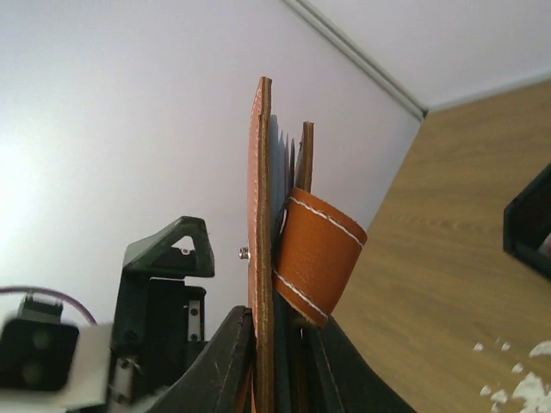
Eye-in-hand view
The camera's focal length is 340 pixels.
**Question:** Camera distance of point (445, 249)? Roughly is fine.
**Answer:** 0.56 meters

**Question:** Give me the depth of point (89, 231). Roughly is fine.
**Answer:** 0.64 meters

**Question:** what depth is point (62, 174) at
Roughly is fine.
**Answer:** 0.62 meters

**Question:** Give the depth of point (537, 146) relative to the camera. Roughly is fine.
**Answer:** 0.51 meters

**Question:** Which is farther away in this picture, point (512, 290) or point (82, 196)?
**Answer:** Point (82, 196)

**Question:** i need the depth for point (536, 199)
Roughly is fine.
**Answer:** 0.40 meters

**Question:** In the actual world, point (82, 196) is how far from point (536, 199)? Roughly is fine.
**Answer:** 0.72 meters

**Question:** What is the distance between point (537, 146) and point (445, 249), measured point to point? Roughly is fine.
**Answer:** 0.21 meters

